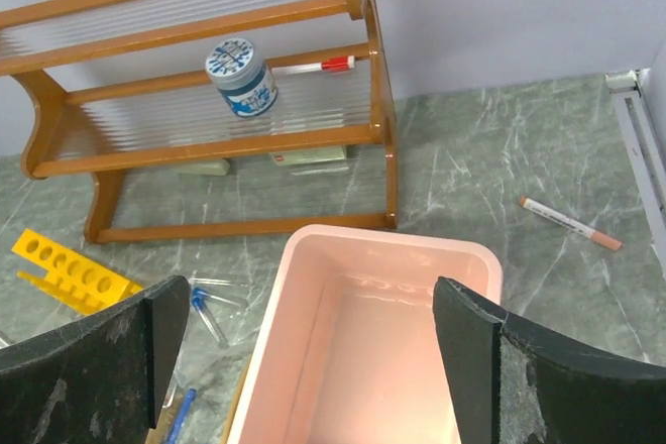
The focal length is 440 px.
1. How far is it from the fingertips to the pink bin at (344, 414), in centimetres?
41.1 centimetres
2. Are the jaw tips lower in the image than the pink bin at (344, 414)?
no
